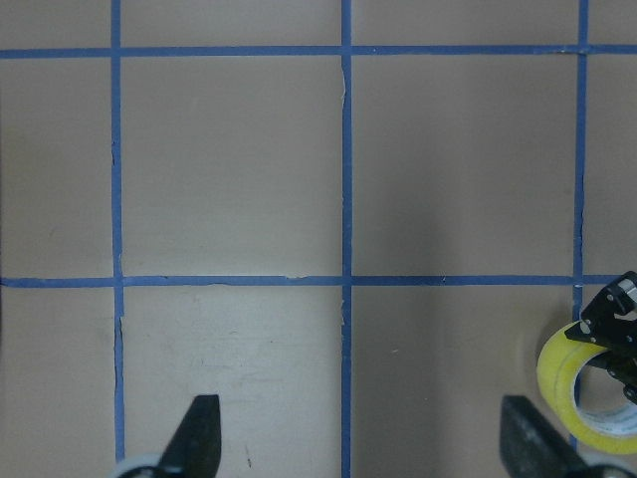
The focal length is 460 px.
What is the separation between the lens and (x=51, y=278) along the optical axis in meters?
0.473

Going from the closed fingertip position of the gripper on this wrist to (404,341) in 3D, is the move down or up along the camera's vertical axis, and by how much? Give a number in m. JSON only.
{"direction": "down", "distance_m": 0.048}

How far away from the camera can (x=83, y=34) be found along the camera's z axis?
0.465m

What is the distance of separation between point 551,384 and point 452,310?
0.111m

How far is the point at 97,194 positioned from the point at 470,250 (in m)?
0.386

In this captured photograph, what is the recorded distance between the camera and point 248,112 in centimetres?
46.8

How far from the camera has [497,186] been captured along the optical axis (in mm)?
470

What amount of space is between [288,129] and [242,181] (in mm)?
70

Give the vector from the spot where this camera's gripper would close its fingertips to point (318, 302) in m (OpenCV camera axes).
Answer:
(-0.016, 0.008, 0.314)

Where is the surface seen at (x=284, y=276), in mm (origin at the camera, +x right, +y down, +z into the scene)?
(-40, 39, 474)

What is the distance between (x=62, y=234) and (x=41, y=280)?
0.172ft

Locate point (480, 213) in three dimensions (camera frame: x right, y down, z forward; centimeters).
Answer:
(16.1, -2.5, 47.1)

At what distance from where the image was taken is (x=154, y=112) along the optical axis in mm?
468

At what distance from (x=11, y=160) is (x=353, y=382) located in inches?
16.50

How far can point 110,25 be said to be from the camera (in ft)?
1.526

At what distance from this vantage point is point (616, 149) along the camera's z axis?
0.469 m

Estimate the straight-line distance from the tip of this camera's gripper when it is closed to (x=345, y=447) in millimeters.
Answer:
356

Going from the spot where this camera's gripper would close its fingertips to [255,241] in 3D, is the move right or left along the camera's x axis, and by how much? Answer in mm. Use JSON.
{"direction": "left", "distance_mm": 81}

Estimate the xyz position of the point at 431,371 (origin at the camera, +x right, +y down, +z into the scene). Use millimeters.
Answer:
(112, 138, 476)

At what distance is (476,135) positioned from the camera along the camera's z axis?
46.8cm

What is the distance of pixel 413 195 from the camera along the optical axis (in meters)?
0.470

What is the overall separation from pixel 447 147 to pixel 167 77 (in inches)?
11.53
